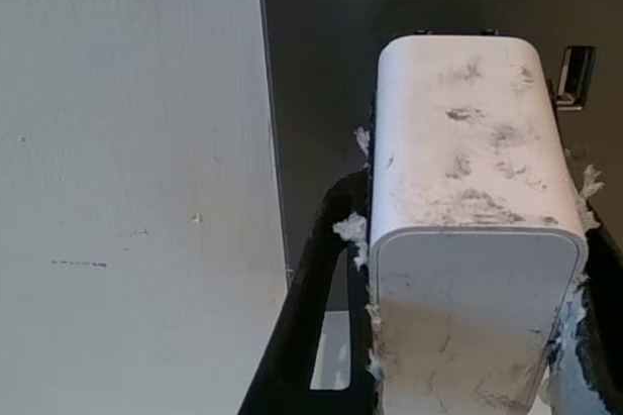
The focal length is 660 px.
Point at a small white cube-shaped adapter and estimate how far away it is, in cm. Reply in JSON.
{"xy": [475, 214], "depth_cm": 8.6}
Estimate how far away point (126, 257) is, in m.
0.15
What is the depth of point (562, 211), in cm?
8.8
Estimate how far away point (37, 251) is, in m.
0.15
